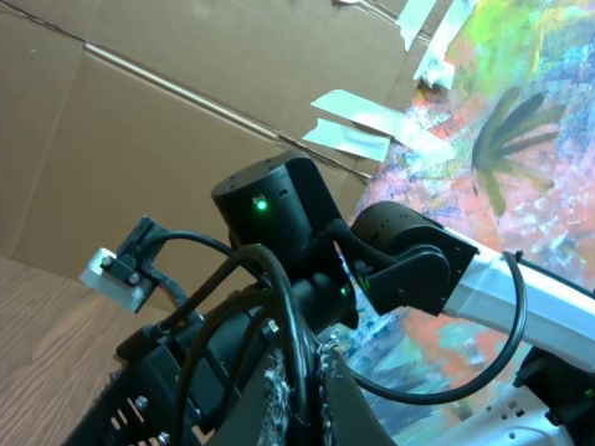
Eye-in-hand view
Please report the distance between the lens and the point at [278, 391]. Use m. It's about 0.072 m away.
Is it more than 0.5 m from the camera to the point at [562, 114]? yes
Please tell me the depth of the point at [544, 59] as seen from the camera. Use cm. 87.1 cm, roughly.
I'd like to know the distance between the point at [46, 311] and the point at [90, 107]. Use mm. It's about 376 mm.
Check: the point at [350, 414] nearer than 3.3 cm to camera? no
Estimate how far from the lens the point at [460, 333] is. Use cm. 103.2 cm.
